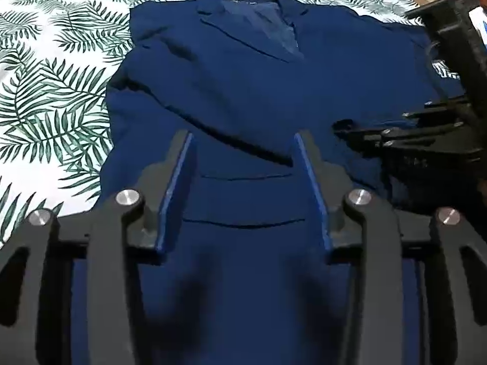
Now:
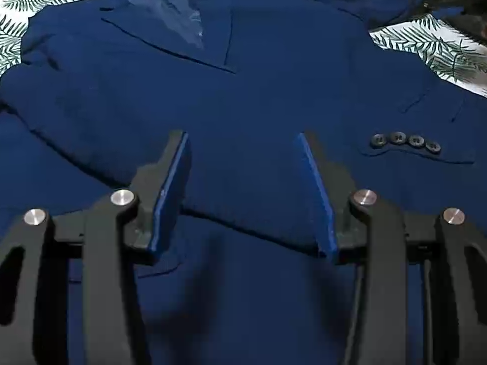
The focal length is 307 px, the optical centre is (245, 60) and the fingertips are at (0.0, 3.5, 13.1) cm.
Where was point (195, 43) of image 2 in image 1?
[295, 53]
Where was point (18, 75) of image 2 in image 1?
[143, 58]
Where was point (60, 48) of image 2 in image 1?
[184, 40]
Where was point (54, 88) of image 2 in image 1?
[182, 73]
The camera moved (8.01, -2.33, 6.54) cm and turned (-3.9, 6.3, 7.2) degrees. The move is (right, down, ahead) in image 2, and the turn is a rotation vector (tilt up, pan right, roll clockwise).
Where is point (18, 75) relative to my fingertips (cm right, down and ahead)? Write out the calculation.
Match in image 1: (143, 58)
Lens distortion: too large to triangulate
Depth ≈ 24.5 cm
Right of the camera ≈ -22.7 cm
Down from the camera ≈ 1.6 cm
Offset = (right, down, depth) − fingertips = (-22.7, 1.6, 24.5) − (0.0, 3.5, 13.1) = (-22.7, -1.9, 11.4) cm
Between the fingers? no
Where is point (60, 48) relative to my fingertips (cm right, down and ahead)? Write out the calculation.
Match in image 1: (184, 40)
Lens distortion: too large to triangulate
Depth ≈ 28.3 cm
Right of the camera ≈ -19.6 cm
Down from the camera ≈ -1.2 cm
Offset = (right, down, depth) − fingertips = (-19.6, -1.2, 28.3) − (0.0, 3.5, 13.1) = (-19.6, -4.7, 15.2) cm
Between the fingers? no
